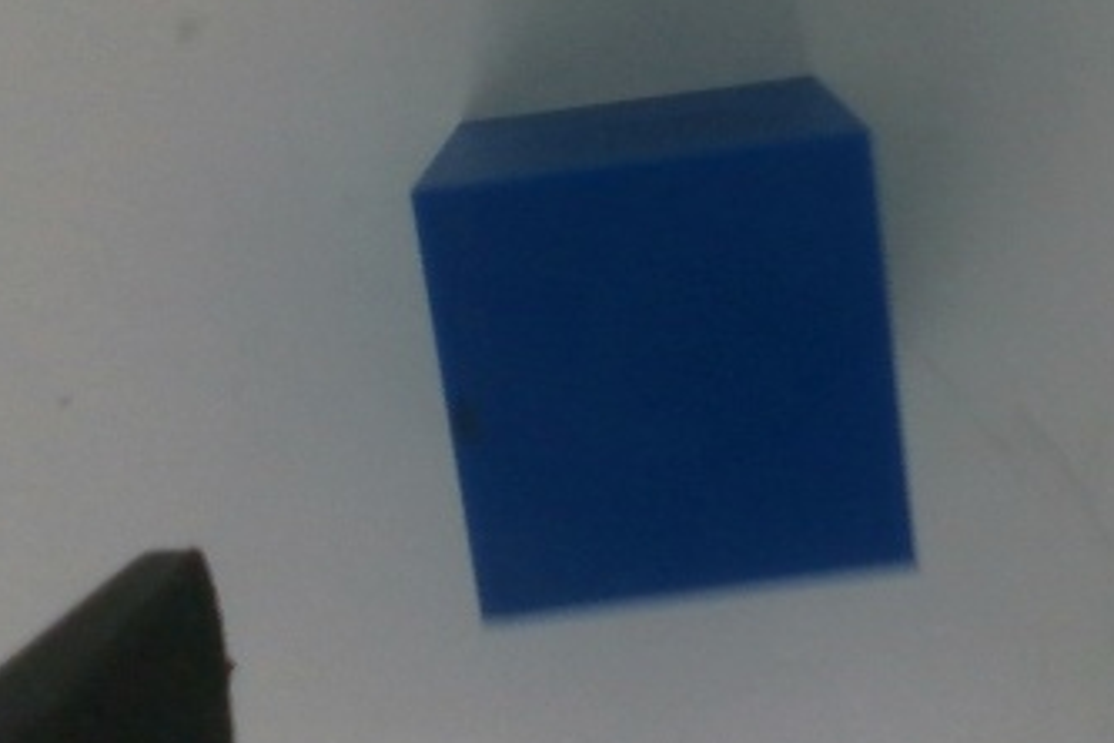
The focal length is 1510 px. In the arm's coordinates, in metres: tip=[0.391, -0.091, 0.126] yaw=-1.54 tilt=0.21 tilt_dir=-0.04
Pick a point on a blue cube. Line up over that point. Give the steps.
Blue cube: at (660, 349)
Where the gripper would land: (693, 456)
Error right in the picture ≈ -0.003 m
Error up in the picture ≈ 0.012 m
Picture right, in the arm's axes = (cos(yaw), sin(yaw)) = (cos(-1.54), sin(-1.54)) = (0.031, -1.000)
Picture up, in the arm's axes = (-sin(yaw), cos(yaw)) = (1.000, 0.031)
Move = error right × picture right + error up × picture up = -0.003 × (0.031, -1.000) + 0.012 × (1.000, 0.031) = (0.012, 0.003) m
Goal = tip + move = (0.391, -0.091) + (0.012, 0.003) = (0.403, -0.088) m
Distance to move = √(0.012² + 0.003²) = 0.012 m
Lined up already (within 0.02 m)? 0.012 < 0.02, so yes
